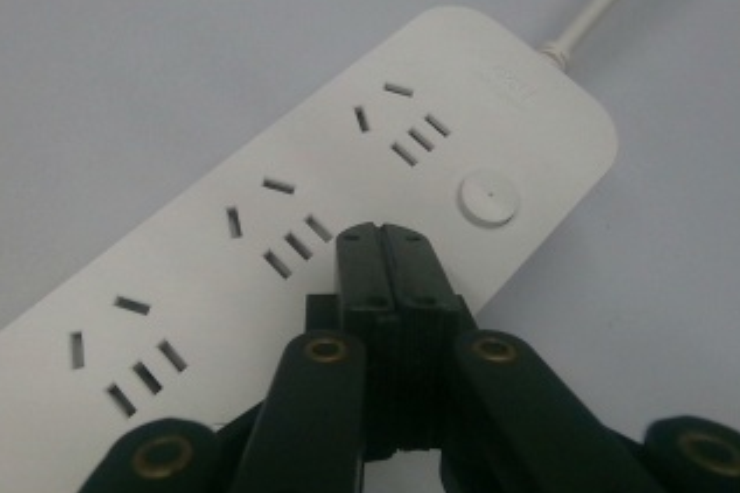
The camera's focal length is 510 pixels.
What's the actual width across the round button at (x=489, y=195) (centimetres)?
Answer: 1.4 cm
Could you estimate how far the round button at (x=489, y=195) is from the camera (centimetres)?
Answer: Roughly 12.1 cm.
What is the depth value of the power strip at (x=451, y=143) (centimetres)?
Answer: Close to 12.7 cm.
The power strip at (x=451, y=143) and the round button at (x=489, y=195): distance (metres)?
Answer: I'd say 0.016 m.
